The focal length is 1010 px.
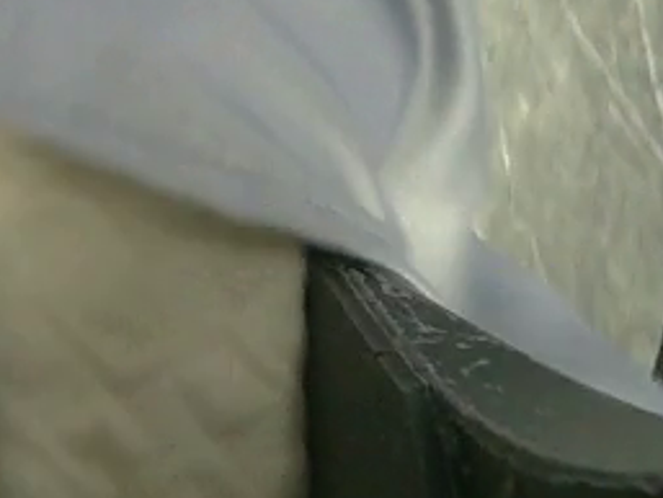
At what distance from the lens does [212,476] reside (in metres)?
0.13

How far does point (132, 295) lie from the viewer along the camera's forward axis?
12.8 centimetres

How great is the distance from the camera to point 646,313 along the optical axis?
483mm

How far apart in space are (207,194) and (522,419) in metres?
0.06

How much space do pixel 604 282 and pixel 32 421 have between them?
37.6cm

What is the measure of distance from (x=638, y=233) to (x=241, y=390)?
1.300ft

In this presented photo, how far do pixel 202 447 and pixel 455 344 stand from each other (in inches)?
1.63

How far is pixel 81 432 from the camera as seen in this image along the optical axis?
0.410ft

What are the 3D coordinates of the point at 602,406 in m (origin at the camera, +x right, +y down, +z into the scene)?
(0.020, 0.012, 0.086)

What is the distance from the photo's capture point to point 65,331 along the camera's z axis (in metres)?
0.13

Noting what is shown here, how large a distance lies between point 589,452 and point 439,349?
2.8 cm

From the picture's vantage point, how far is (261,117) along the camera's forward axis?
136 millimetres

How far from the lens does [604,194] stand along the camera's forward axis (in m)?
0.48

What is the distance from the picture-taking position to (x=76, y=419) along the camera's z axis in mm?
125

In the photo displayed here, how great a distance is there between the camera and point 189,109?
0.13 meters

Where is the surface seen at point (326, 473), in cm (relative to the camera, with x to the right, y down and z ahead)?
(-0.1, 2.4, 11.6)

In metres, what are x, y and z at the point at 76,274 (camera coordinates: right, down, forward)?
(-0.033, 0.004, 0.129)
